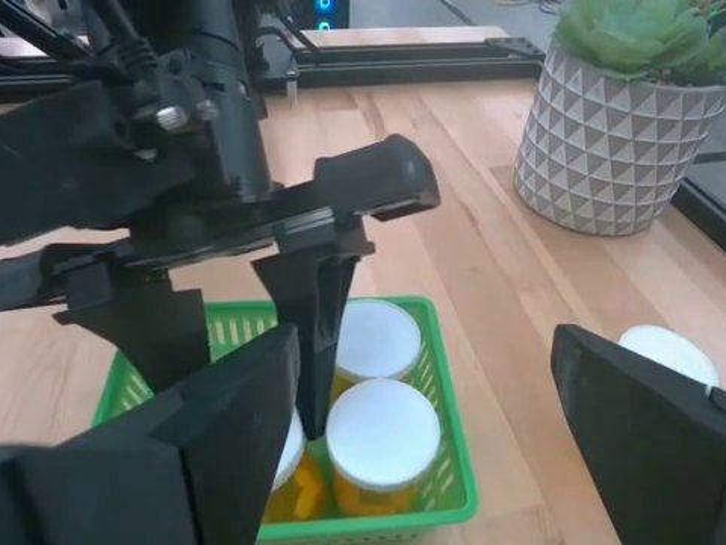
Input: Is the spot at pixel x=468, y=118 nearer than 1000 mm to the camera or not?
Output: Yes.
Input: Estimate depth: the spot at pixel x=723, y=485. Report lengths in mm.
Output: 59 mm.
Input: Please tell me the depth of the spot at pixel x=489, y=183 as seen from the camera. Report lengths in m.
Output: 0.438 m.
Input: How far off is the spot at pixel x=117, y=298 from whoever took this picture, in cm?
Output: 18.9 cm.
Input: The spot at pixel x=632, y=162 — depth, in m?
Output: 0.339 m.
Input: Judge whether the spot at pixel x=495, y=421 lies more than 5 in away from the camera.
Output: Yes.
